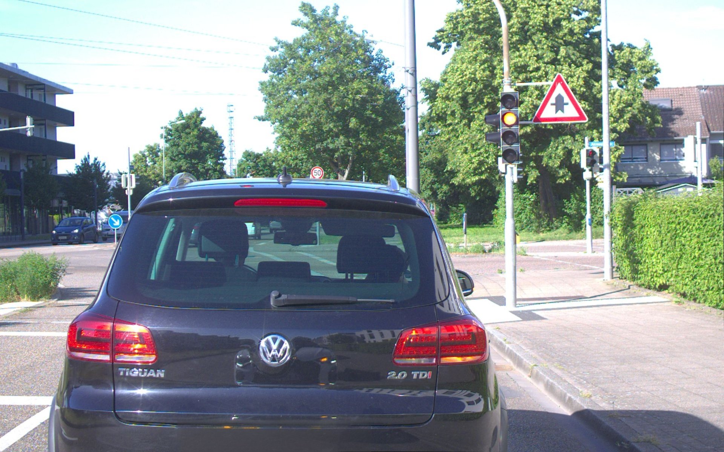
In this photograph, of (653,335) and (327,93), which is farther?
(327,93)

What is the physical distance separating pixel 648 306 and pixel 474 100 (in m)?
33.1

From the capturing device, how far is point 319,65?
217 feet

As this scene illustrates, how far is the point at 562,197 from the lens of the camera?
52.0m

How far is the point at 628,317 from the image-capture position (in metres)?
17.2

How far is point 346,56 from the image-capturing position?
69.1 meters

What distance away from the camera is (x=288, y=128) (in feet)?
224

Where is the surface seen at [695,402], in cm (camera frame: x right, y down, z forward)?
(250, 134, 961)

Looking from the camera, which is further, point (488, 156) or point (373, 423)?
point (488, 156)

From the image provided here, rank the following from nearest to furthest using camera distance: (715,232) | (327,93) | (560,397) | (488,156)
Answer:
(560,397) → (715,232) → (488,156) → (327,93)

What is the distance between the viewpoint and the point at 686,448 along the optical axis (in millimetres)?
7894

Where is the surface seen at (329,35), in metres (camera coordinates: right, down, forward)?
(-1.53, -9.49, 66.52)

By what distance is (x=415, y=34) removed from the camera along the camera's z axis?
51.6 meters

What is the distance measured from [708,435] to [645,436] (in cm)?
41

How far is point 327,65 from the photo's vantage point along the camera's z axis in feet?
222

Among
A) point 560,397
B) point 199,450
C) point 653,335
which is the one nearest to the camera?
point 199,450

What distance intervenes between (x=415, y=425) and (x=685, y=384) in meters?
6.34

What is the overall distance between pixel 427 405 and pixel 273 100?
216 ft

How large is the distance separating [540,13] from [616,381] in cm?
4022

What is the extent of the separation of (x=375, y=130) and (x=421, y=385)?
2486 inches

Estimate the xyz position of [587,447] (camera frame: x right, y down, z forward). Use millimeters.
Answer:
(1514, 1495, 8586)

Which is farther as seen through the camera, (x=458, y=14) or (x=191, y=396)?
(x=458, y=14)

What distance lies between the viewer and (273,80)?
71.7 m
